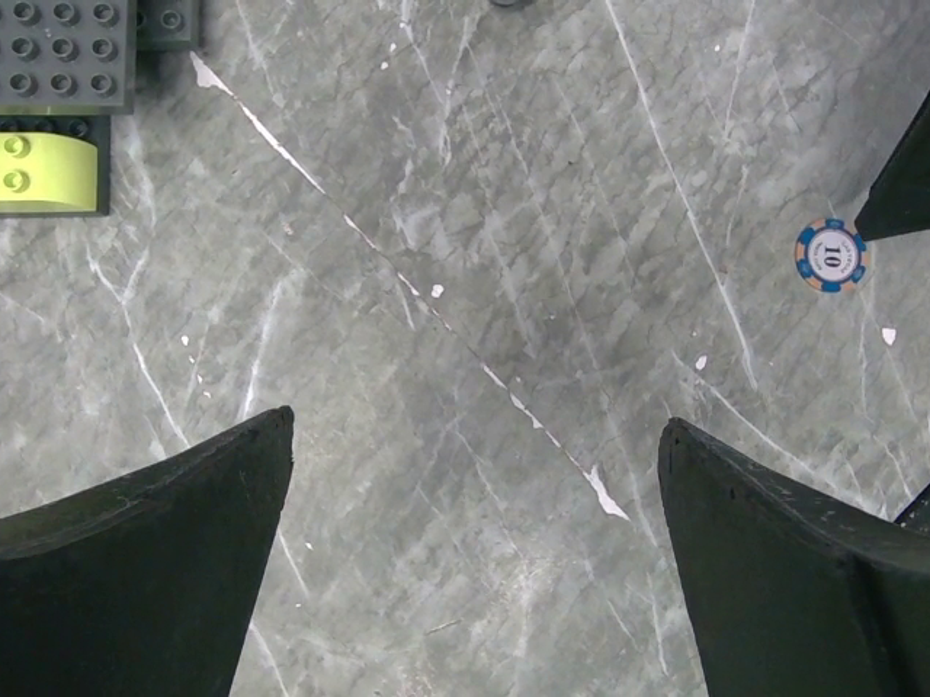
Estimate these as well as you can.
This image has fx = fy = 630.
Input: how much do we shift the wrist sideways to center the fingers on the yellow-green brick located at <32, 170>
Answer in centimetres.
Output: 20.8 cm to the left
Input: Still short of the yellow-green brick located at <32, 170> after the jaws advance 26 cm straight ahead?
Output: No
